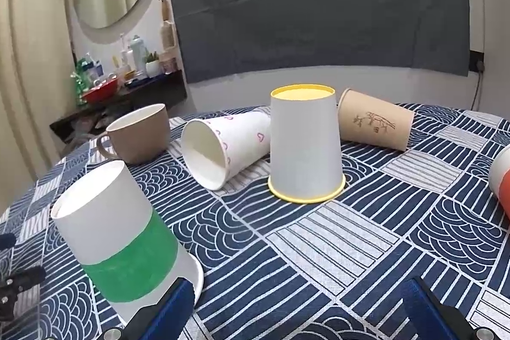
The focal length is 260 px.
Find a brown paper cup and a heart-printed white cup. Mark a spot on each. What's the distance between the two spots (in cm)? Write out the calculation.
Brown paper cup: pixel (373, 121), depth ≈ 28.0 cm
Heart-printed white cup: pixel (232, 140), depth ≈ 23.9 cm
Offset in the image plane ≈ 15.2 cm
Depth offset = 28.0 − 23.9 = 4.1 cm
Distance = √(offset in the image plane² + depth offset²) = √(15.2² + 4.1²) = 15.7 cm
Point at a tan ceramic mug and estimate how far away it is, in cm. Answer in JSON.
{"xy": [140, 134], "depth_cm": 31.2}
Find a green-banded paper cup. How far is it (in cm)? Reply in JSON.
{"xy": [111, 227], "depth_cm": 10.5}
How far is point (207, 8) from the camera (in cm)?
78.0
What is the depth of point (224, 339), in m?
0.137
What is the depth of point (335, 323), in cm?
14.2
